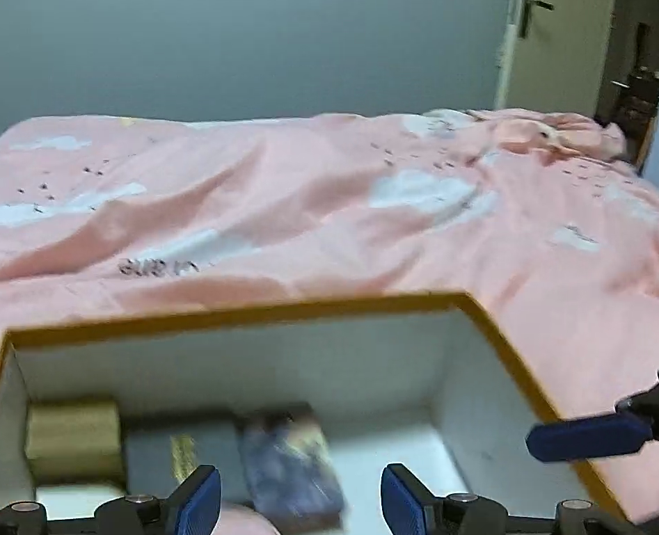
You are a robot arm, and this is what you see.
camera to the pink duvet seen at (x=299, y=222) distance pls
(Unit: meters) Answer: 0.605 m.
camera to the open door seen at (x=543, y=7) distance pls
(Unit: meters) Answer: 1.783 m.
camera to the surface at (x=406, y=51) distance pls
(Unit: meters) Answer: 1.900 m.
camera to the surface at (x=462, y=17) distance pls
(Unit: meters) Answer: 1.870 m.
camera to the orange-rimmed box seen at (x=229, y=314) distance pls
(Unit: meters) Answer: 0.302 m.
